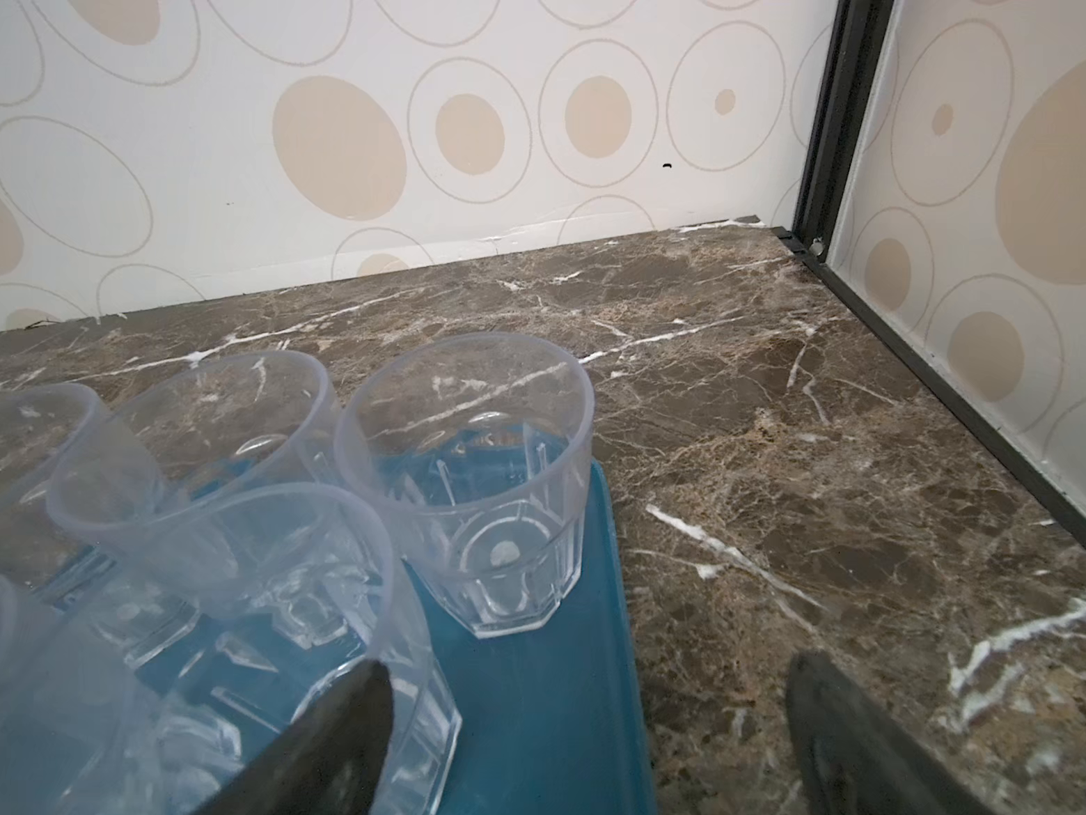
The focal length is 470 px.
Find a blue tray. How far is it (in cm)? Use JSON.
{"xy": [551, 767], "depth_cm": 16.1}
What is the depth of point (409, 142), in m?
0.40
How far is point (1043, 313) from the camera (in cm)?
27.8
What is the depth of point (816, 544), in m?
0.21
